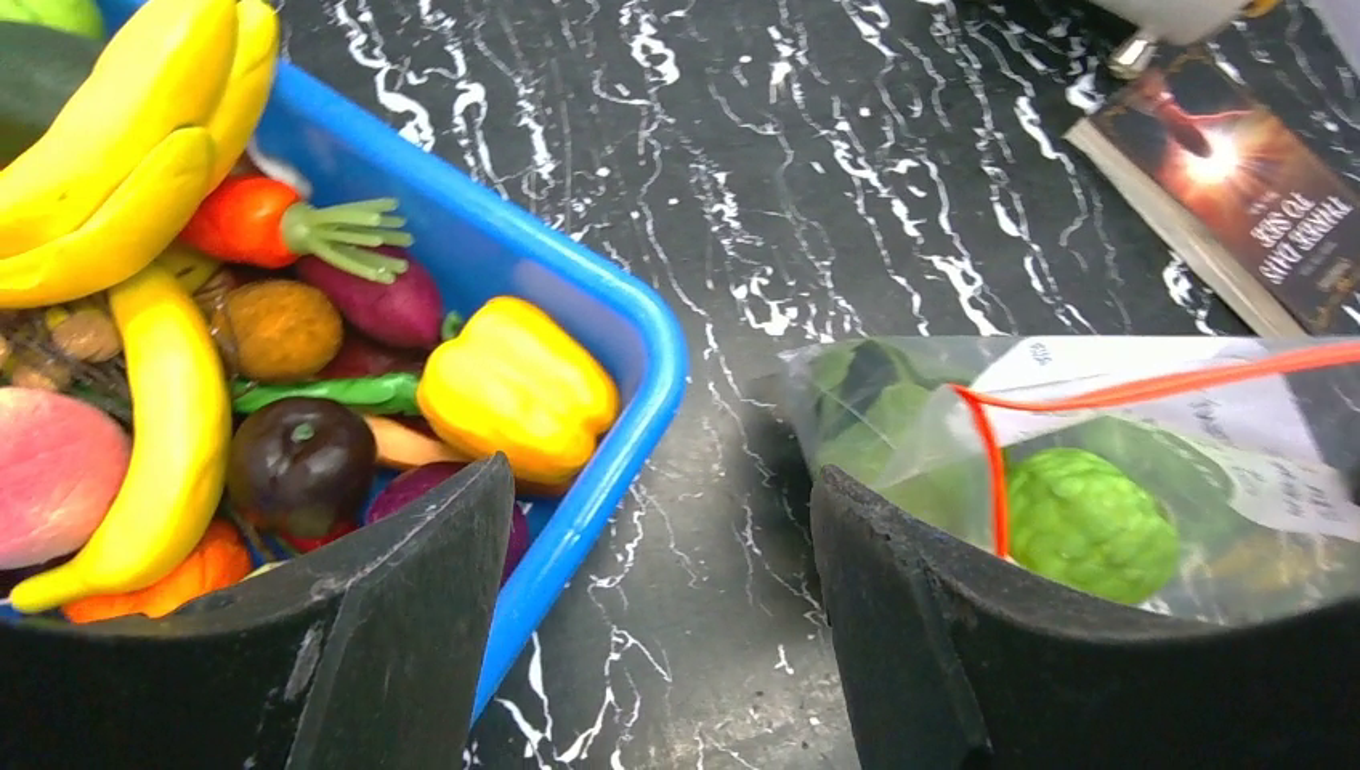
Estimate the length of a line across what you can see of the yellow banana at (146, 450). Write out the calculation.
Physical size ≈ 12.5 cm
Opposite edges: (99, 593), (194, 305)
Size in the image = √((194 − 99)² + (593 − 305)²) = 303 px
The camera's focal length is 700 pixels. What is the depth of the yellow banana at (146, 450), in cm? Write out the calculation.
Distance from the camera = focal length × physical size / size in the image = 700 × 12.5 / 303 = 28.9 cm
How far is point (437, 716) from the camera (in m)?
0.10
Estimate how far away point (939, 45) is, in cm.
49.9
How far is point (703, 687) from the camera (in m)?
0.37
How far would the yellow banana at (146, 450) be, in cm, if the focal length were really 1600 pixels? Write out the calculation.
Distance from the camera = focal length × physical size / size in the image = 1600 × 12.5 / 303 = 66.0 cm
